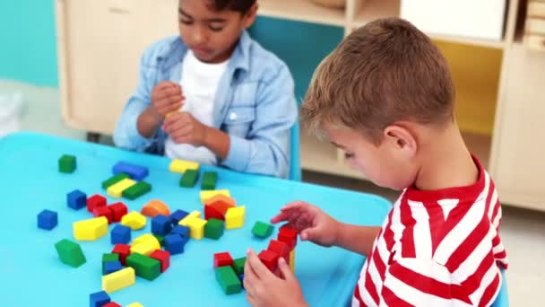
Not the pixel distance, the real one: how far is the yellow block at (90,229) from the white t-shirt at (197,104) (m)? Return JSON.
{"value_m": 0.48}
Does the yellow block at (90,229) appear closer to the camera than the blue denim shirt at (234,105) in this picture? Return JSON.
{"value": true}
How far do you reckon the blue block at (131,171) is from the green block at (144,266) (m)? Return JSON.
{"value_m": 0.33}
The blue denim shirt at (234,105) from the spot at pixel (319,257), distance (m)? Return JSON.
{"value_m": 0.47}
